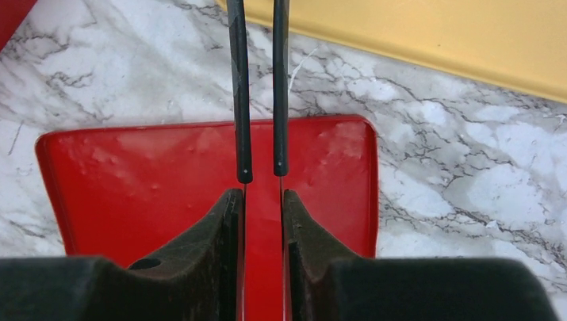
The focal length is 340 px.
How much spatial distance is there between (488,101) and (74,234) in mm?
333

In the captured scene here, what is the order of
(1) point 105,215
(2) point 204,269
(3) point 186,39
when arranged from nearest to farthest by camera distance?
(2) point 204,269
(3) point 186,39
(1) point 105,215

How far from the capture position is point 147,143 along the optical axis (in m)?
0.253

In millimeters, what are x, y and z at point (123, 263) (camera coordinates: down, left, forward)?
(87, 135, 288)

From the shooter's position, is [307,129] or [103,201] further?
[103,201]

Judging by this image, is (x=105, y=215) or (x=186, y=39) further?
(x=105, y=215)

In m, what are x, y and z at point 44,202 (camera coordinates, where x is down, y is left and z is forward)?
(0.034, 0.194, 0.273)

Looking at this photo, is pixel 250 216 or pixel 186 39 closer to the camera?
pixel 186 39

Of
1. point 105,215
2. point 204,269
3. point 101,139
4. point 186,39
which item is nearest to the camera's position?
point 204,269

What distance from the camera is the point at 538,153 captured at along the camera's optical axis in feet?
0.831

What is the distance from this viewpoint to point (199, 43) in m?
0.230

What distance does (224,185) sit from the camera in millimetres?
263

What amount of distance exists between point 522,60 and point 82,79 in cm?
30.3

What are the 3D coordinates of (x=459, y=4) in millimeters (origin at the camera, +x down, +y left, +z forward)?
(-100, -112, 218)

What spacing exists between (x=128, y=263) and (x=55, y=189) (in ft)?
0.272

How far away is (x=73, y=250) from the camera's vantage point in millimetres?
283

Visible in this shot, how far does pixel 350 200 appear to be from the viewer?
0.266 m

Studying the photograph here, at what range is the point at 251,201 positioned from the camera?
0.878ft

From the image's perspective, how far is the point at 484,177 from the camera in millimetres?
260

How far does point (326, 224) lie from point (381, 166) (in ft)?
0.203

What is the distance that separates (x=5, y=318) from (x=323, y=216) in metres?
0.249

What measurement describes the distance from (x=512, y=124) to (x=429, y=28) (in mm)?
95

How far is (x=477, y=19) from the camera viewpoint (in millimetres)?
221
